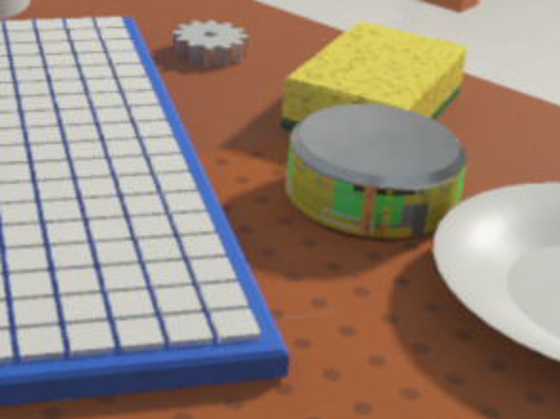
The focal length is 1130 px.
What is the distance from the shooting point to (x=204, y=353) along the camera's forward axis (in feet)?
1.41

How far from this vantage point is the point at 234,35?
71.5cm

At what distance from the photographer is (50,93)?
616 millimetres

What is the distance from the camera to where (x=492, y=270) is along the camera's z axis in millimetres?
512

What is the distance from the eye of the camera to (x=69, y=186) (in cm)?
52.4

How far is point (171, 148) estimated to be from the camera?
565 mm
